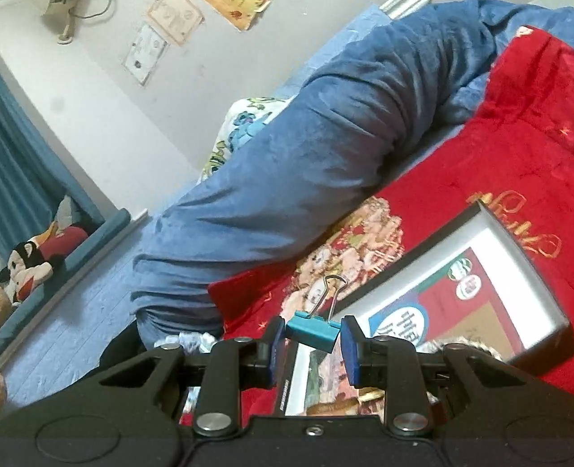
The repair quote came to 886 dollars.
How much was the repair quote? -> The repair quote was 886 dollars.
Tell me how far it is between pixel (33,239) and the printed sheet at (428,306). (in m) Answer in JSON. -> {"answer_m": 1.7}
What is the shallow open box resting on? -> It is resting on a patterned red cloth.
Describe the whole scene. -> A black gripper holds a small clip in front of a shallow open box with several items in it. The box sits on patterned fabric, with bunched blue cloth behind it. The view is tilted, and papers are fixed to the pale wall in the background.
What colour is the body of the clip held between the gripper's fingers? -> The clip's body is teal.
